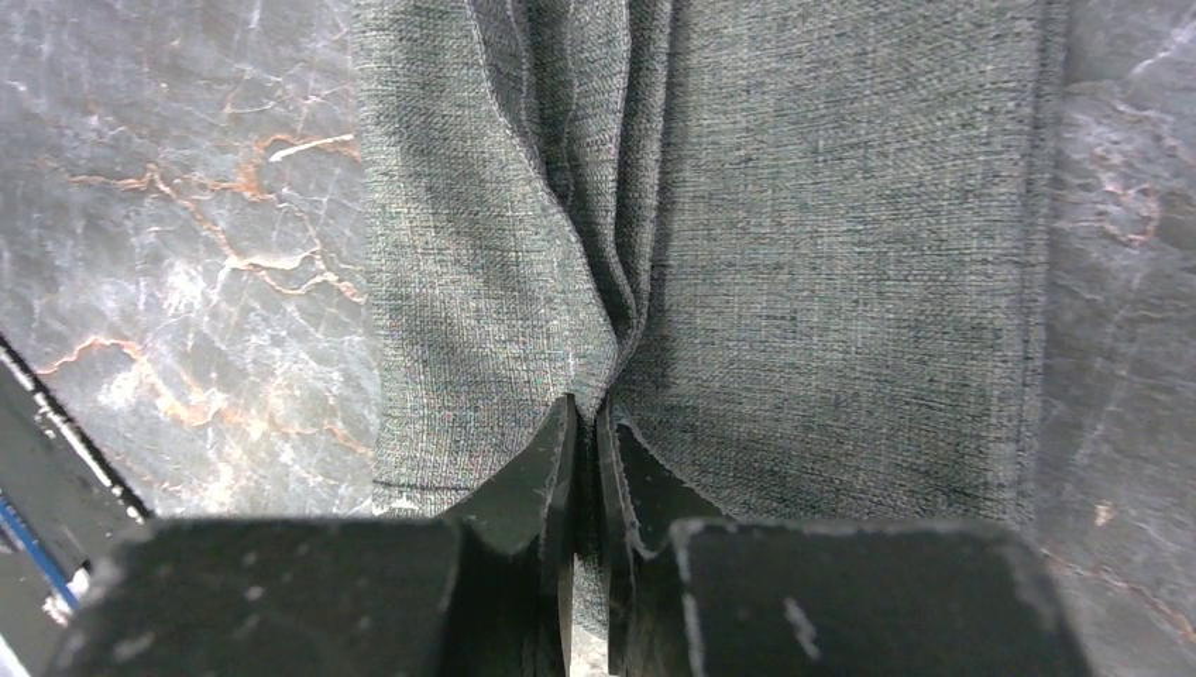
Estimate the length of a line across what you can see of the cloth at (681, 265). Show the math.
True span ≈ 15.2 cm
Edges: (371, 265), (1044, 265)
Apparent span = 1044 - 371 = 673 px
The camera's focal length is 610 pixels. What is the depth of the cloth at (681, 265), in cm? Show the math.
Depth = focal length × true span / apparent span = 610 × 15.2 / 673 = 13.8 cm
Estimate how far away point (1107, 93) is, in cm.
11.6
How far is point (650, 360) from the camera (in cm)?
14.6
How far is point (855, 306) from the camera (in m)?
0.128
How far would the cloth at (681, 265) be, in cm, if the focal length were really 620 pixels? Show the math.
Depth = focal length × true span / apparent span = 620 × 15.2 / 673 = 14.0 cm
